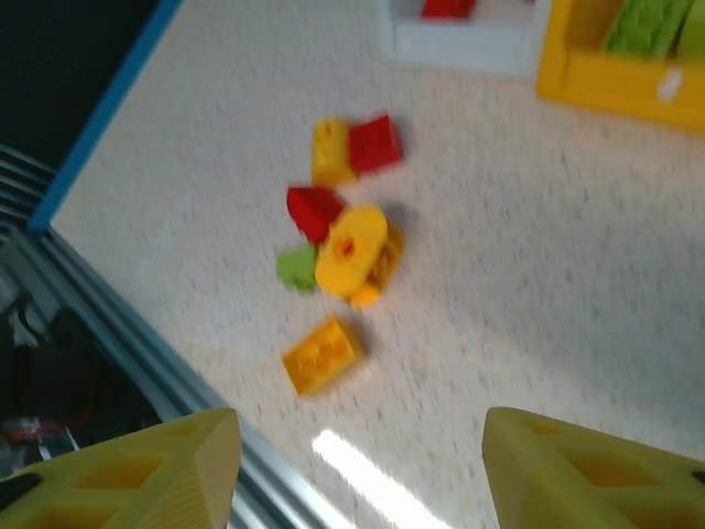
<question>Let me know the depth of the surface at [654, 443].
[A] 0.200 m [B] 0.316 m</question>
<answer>A</answer>
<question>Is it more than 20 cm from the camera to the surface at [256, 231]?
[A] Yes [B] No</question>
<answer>A</answer>
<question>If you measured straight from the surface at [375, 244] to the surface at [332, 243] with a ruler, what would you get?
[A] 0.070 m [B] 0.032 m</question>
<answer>B</answer>
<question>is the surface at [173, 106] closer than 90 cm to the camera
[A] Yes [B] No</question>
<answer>A</answer>
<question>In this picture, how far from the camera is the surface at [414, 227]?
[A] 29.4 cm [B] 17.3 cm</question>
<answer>A</answer>
